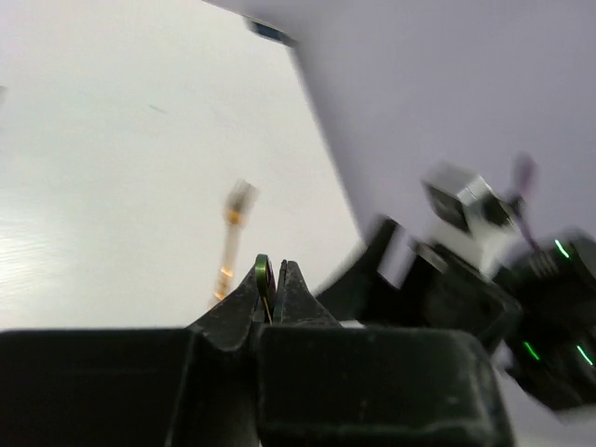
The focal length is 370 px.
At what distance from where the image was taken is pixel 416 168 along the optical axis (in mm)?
752

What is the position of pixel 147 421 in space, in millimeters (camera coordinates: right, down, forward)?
(-12, 16, 31)

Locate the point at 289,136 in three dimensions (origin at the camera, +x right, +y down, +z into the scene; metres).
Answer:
(-0.003, -0.166, 0.670)

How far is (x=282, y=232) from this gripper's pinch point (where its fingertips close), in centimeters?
43.9

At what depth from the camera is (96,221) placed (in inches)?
15.19

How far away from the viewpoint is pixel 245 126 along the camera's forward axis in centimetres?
59.2

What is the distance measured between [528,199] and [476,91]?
0.216 metres

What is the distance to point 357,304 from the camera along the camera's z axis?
0.307 m

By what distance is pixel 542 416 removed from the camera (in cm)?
65.5

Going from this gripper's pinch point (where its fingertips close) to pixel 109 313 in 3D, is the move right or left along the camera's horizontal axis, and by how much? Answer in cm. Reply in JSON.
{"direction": "left", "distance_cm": 18.0}

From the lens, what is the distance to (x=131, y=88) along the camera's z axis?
1.509 feet

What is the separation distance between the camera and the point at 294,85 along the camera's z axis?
728mm

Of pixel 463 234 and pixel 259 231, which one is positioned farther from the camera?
pixel 259 231

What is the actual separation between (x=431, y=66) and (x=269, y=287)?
73.3 centimetres

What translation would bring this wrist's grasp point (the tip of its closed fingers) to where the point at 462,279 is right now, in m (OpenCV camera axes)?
(0.129, 0.021, 0.113)

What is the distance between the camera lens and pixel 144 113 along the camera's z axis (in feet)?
1.523

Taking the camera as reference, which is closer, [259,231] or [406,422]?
[406,422]

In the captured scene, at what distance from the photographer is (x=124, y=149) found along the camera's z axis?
43.0 cm

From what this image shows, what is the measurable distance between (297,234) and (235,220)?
12.8 cm

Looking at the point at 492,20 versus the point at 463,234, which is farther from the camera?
the point at 492,20

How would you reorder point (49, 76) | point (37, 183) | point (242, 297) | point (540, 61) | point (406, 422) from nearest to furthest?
point (406, 422) < point (242, 297) < point (37, 183) < point (49, 76) < point (540, 61)

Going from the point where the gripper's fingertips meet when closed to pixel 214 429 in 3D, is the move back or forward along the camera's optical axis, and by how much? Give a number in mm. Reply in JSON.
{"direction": "back", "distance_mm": 96}

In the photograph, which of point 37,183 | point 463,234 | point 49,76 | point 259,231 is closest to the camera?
point 463,234

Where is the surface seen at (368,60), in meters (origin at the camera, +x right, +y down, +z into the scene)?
(0.166, -0.358, 0.779)

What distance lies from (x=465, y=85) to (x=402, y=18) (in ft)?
0.622

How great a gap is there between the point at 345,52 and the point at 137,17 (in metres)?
0.467

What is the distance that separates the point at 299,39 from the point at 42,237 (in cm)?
68.9
